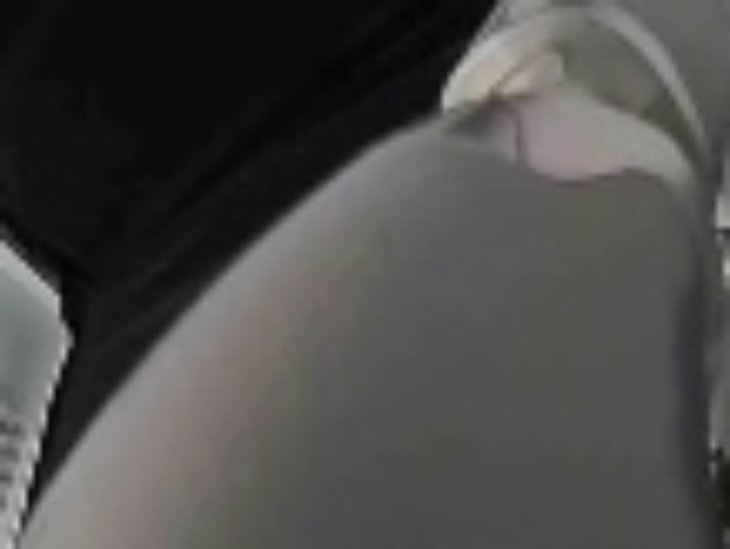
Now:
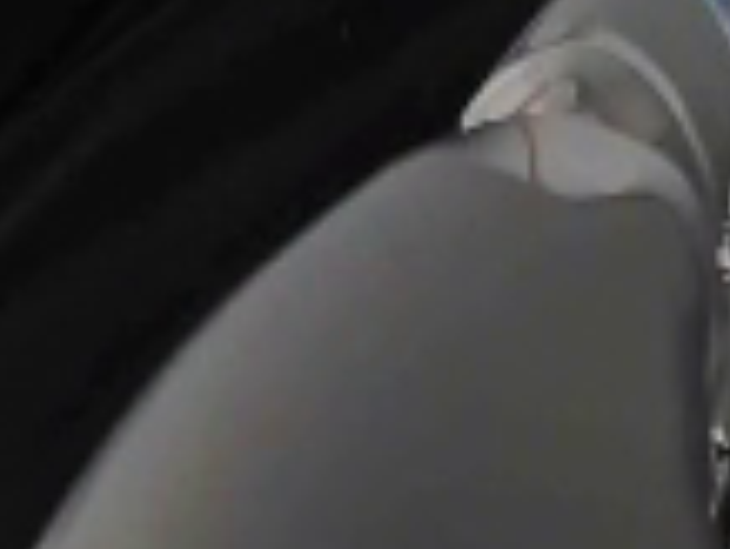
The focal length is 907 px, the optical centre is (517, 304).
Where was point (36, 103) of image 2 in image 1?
[293, 145]
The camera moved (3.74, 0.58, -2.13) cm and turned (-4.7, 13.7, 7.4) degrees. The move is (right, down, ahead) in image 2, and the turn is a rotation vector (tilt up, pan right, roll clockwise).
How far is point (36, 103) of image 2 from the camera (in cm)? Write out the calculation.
In image 1: (293, 145)
Lens distortion: too large to triangulate
Estimated depth ≈ 123.4 cm
